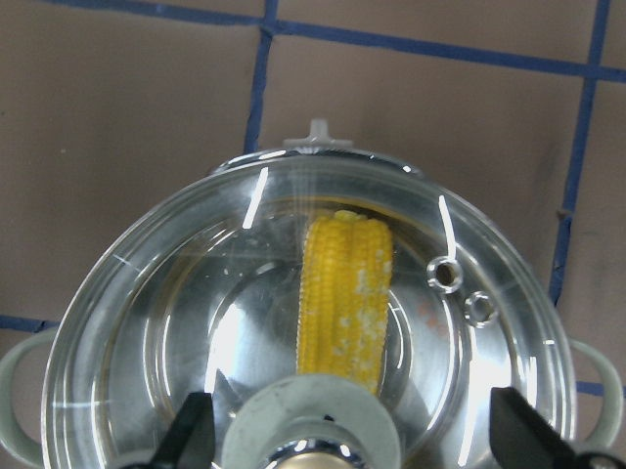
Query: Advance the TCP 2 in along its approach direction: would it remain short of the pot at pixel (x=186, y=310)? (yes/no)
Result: yes
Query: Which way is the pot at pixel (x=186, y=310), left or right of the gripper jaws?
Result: left
